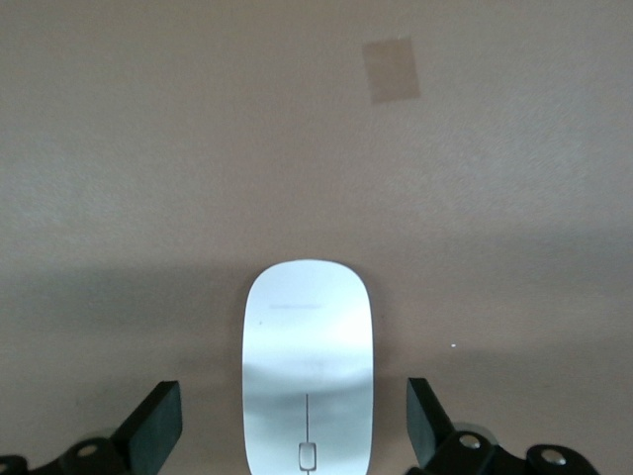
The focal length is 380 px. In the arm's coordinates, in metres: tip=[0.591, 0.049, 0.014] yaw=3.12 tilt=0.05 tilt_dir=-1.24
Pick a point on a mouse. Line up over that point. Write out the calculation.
Mouse: pixel (309, 336)
Spot straight below the gripper: (296, 380)
Error right in the picture ≈ 0.006 m
Error up in the picture ≈ 0.019 m
Picture right, in the arm's axes = (cos(yaw), sin(yaw)) = (cos(3.12), sin(3.12)) = (-1.000, 0.022)
Picture up, in the arm's axes = (-sin(yaw), cos(yaw)) = (-0.022, -1.000)
Move = error right * picture right + error up * picture up = 0.006 * (-1.000, 0.022) + 0.019 * (-0.022, -1.000) = (-0.006, -0.019) m
Goal = tip + move = (0.591, 0.049) + (-0.006, -0.019) = (0.585, 0.030) m
Length of the move = sqrt((-0.006)^2 + (-0.019)^2) = 0.01992 m
Already lined up (within 0.02 m)? 0.01992 < 0.02, so yes
